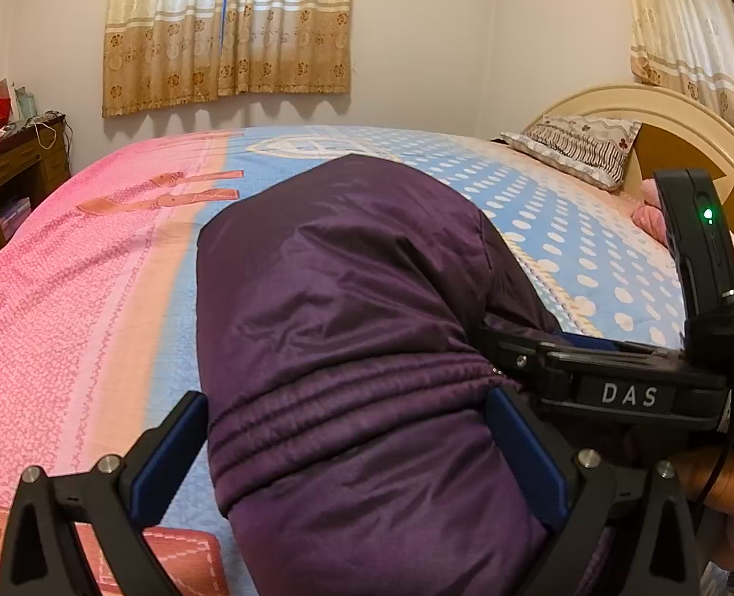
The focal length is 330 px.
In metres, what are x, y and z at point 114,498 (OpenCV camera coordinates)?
(-0.054, 0.044, 0.045)

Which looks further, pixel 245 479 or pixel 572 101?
pixel 572 101

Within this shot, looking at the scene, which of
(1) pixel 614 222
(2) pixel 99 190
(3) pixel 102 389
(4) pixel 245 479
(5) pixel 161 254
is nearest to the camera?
(4) pixel 245 479

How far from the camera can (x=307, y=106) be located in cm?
156.9

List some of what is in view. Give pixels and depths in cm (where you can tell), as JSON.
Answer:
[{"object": "curved cream headboard", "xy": [674, 122]}, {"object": "dark purple padded jacket", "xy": [349, 310]}, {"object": "patterned pillow", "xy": [573, 150], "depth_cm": 102.6}]

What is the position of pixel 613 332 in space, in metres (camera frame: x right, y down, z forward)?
(0.248, 0.033, 0.257)

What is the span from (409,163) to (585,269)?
43.8 centimetres

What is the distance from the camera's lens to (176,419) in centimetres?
8.0

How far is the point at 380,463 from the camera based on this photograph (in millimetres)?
81

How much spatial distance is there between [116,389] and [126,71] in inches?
72.84

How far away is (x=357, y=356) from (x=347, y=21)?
193.3 cm

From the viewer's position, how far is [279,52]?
130.0 centimetres

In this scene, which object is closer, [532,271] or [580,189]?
[532,271]

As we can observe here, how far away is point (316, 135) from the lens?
2.795 feet

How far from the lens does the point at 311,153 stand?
2.159 feet

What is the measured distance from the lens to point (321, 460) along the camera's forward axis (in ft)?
0.27

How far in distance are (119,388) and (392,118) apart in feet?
6.47

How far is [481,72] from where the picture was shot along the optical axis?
1682mm
